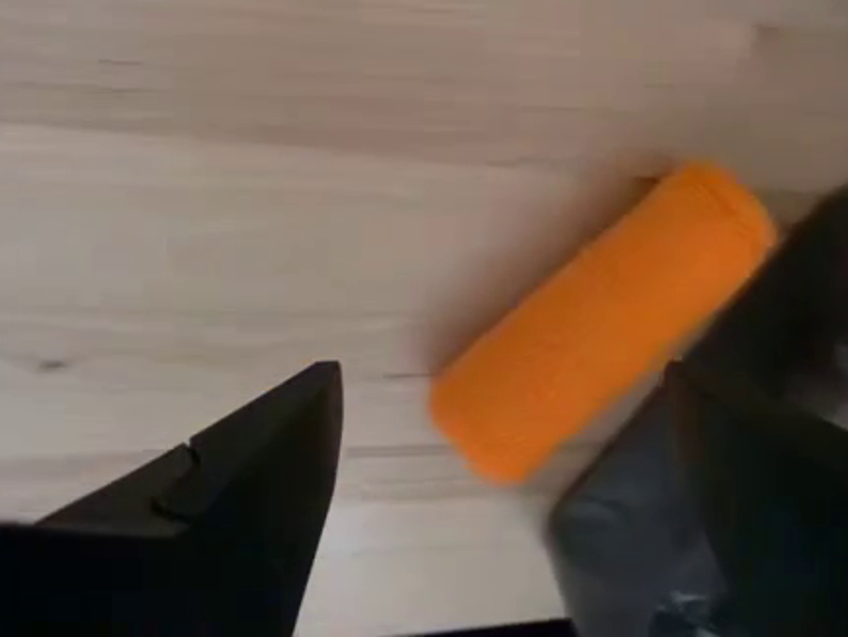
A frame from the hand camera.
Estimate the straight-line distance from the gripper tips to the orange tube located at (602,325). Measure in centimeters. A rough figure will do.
7cm
